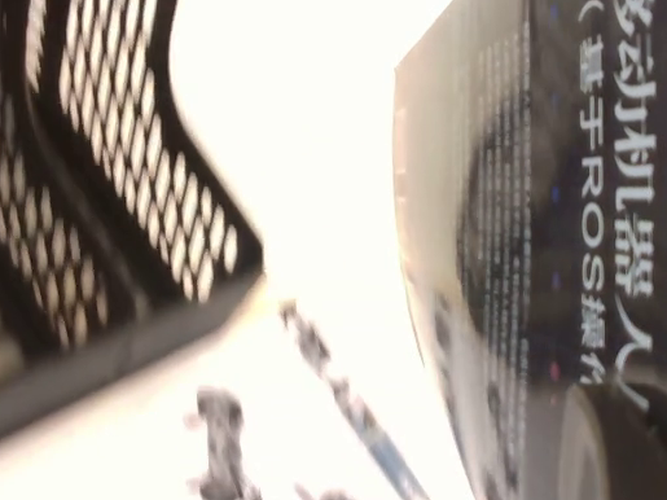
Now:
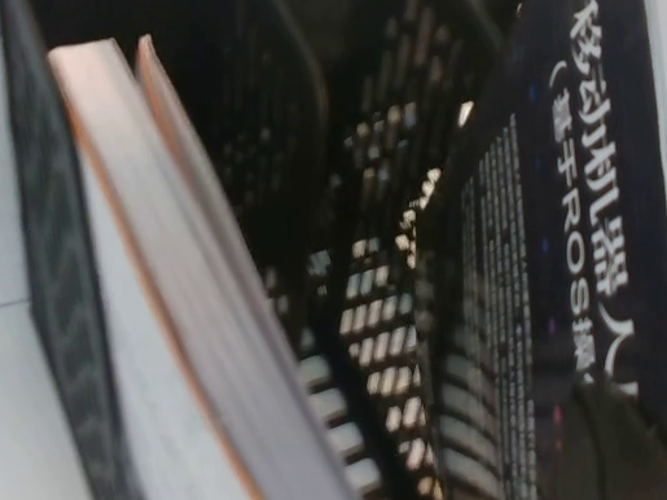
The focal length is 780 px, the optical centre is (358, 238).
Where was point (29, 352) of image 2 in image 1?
out of view
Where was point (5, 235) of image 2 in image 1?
out of view
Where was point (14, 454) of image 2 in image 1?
out of view
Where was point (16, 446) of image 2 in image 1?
out of view
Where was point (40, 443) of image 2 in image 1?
out of view
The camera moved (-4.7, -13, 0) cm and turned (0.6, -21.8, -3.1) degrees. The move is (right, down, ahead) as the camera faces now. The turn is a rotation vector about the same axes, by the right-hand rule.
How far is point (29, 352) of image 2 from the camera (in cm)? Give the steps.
Same point in image 1: out of view, so can't triangulate
Depth by eye ≈ 49.0 cm
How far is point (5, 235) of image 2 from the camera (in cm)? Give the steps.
Same point in image 1: out of view, so can't triangulate
Depth by eye ≈ 42.5 cm
